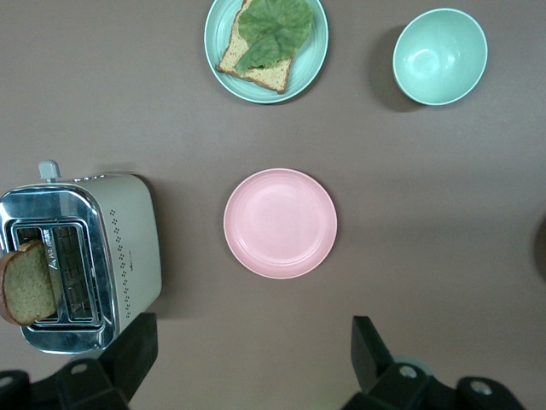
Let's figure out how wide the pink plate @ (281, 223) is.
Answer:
0.201 m.
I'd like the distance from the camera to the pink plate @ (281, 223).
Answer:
0.599 m.
